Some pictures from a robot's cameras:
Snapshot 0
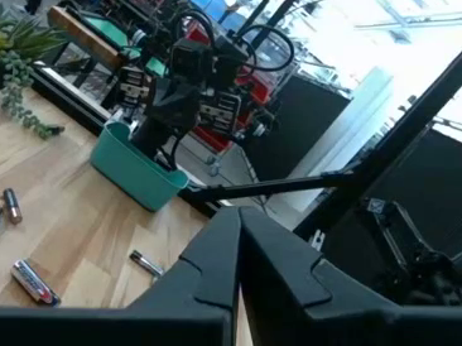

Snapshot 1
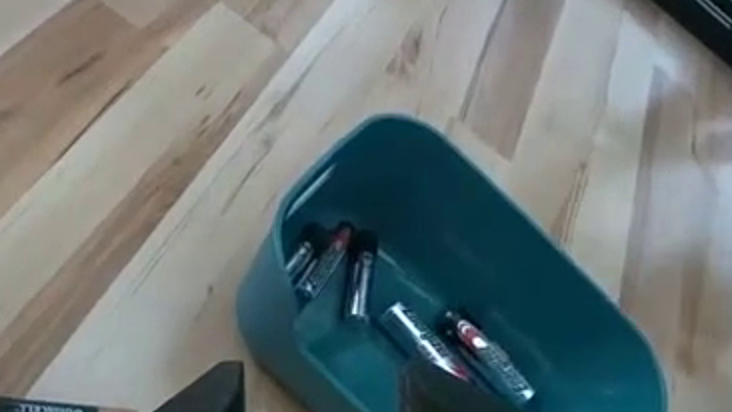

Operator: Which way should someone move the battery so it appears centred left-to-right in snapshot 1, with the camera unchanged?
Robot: left
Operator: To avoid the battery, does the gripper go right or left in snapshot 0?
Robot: right
